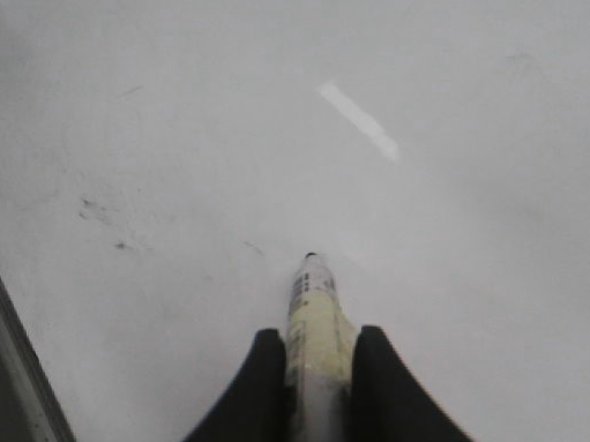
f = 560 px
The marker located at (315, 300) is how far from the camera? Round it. approximately 15 cm
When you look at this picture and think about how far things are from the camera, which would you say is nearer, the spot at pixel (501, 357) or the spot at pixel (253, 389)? the spot at pixel (253, 389)
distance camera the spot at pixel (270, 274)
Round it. approximately 22 cm
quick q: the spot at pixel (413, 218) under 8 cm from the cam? nope
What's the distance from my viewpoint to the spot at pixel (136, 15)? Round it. approximately 27 cm
